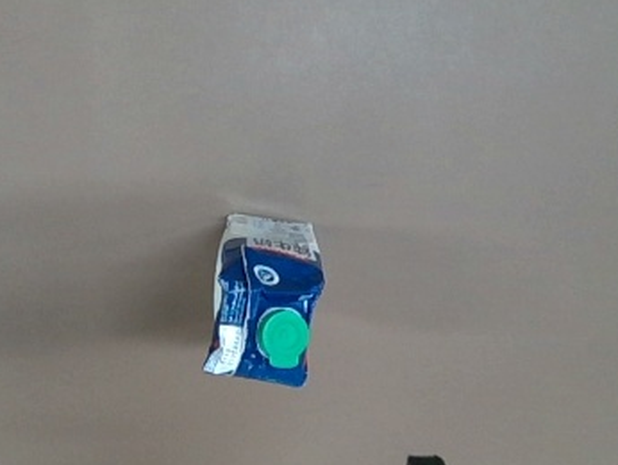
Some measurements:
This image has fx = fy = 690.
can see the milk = yep
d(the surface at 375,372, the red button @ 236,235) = red button not visible
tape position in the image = tape not found
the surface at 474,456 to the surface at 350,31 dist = 41 cm
